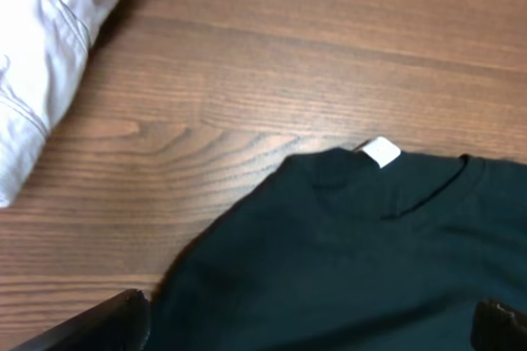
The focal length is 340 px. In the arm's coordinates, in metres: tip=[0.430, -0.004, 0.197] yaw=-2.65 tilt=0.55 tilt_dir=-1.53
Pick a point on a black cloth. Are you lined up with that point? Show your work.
Black cloth: at (329, 284)
Going straight down, the gripper lands at: (249, 236)
Offset right in the picture ≈ 0.073 m
Offset up in the picture ≈ -0.045 m
Picture right, in the arm's axes = (cos(yaw), sin(yaw)) = (cos(-2.65), sin(-2.65)) = (-0.882, -0.472)
Picture up, in the arm's axes = (-sin(yaw), cos(yaw)) = (0.472, -0.882)
Move = offset right · picture right + offset up · picture up = 0.073 · (-0.882, -0.472) + (-0.045) · (0.472, -0.882) = (-0.086, 0.005) m
New position = tip + move = (0.430, -0.004) + (-0.086, 0.005) = (0.344, 0.001) m
Distance to move = √((-0.086)² + 0.005²) = 0.086 m
Lined up (within 0.02 m)? 0.086 ≥ 0.02, so no
